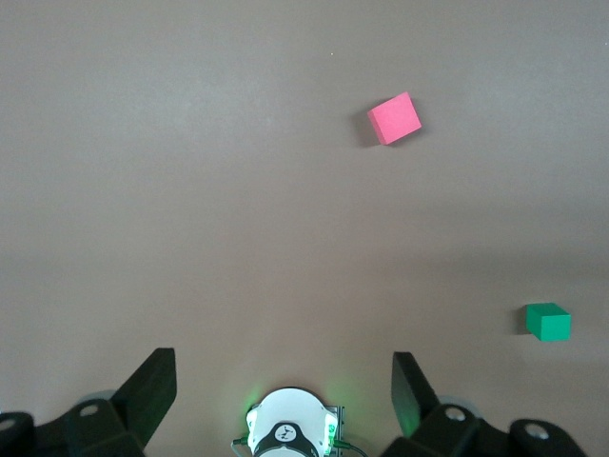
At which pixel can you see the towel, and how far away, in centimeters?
I can't spot any towel.

what depth is the spot at (579,125) at
Tell me briefly.
Depth: 61.3 centimeters.

Find the green cube and give the pixel.
(547,321)

The spot at (511,154) is how far from the camera? Tell me briefly.
Maybe 63.0 centimeters.

